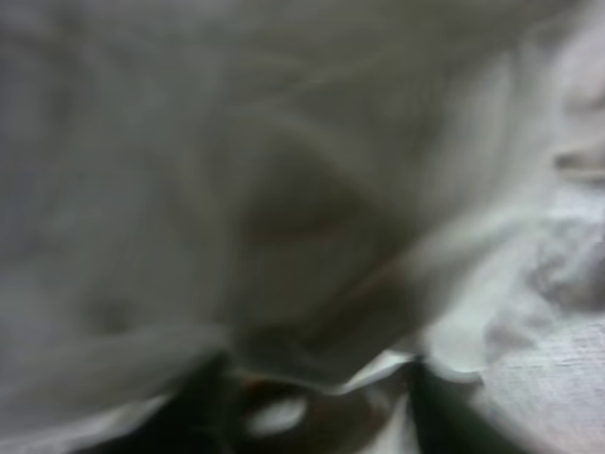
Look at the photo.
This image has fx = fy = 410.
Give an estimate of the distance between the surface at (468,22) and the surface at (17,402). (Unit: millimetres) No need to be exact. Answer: 227
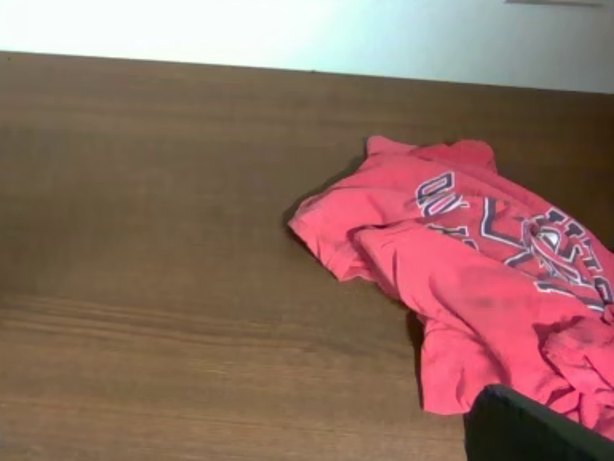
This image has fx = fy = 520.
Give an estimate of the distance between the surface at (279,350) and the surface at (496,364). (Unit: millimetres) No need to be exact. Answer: 195
